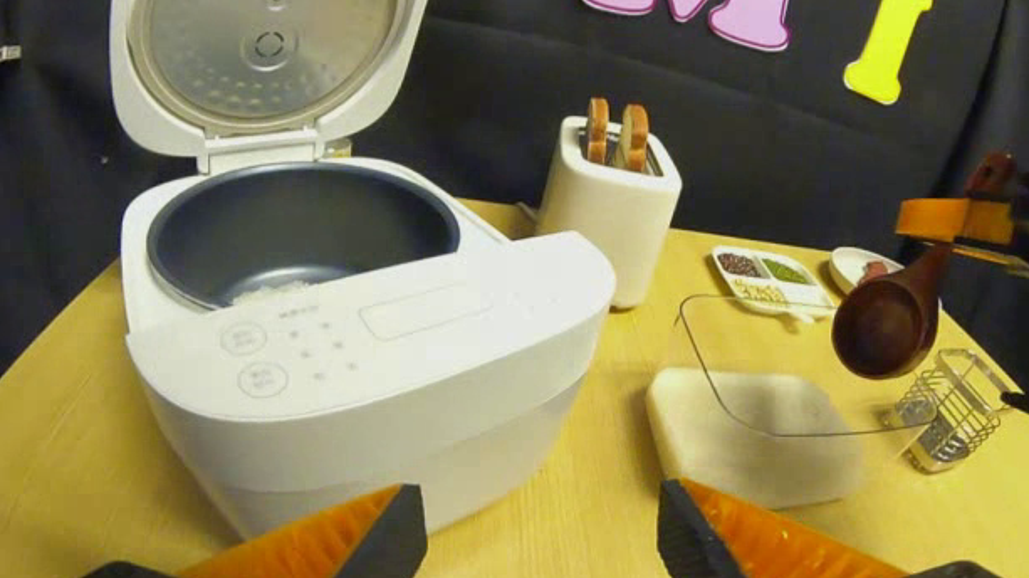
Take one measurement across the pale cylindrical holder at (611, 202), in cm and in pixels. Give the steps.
Real span ≈ 13.0 cm
Edges: (542, 196), (666, 231)
Span in pixels = √((666 - 542)² + (231 - 196)²) = 129 px
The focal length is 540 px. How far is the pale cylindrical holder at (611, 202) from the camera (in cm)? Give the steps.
Depth = focal length · real span / span in pixels = 540 · 13.0 / 129 = 54.4 cm
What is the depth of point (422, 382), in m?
0.188
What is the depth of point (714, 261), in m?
0.730
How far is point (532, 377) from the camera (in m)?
0.232
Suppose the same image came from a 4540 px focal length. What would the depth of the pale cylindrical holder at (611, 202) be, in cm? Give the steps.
Depth = focal length · real span / span in pixels = 4540 · 13.0 / 129 = 457.5 cm
